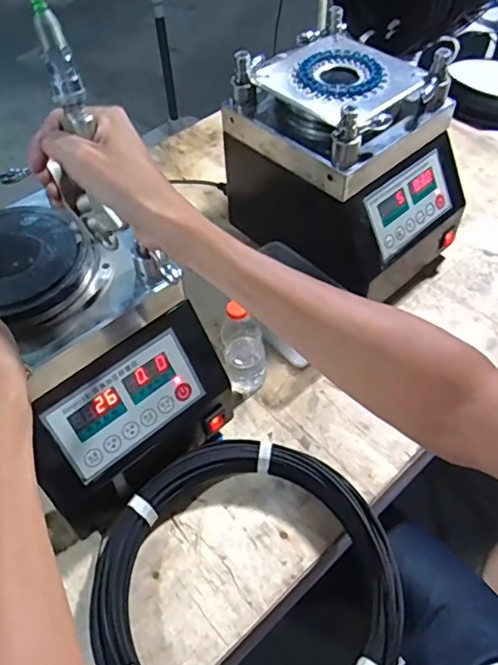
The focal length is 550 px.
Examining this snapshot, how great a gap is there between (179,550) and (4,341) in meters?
0.327

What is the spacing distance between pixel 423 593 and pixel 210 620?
243 mm

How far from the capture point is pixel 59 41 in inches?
14.39

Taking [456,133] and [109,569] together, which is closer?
[109,569]

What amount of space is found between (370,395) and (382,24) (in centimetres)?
125.1

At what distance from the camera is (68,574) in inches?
23.74

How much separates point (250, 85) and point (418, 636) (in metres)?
0.671

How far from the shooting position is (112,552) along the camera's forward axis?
0.557m

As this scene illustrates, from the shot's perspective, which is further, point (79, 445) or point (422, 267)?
point (422, 267)

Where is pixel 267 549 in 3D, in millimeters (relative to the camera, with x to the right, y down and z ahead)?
(20, 239, 608)

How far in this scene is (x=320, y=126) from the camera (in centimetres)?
68.1

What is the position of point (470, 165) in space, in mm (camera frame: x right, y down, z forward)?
(404, -305, 993)

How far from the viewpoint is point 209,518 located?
2.071 ft

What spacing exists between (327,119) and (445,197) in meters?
0.214

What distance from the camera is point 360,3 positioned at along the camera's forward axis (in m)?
1.313

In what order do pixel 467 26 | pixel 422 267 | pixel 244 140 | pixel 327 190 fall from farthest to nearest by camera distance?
pixel 467 26 > pixel 422 267 > pixel 244 140 > pixel 327 190

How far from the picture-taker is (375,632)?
0.519m

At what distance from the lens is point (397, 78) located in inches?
26.55

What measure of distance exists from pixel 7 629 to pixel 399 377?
27.9 cm

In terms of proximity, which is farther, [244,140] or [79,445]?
[244,140]

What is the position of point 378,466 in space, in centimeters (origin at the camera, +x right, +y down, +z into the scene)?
(15.4, 16.0, 65.6)

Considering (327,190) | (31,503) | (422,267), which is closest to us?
(31,503)

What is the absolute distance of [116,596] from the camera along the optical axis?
537 millimetres
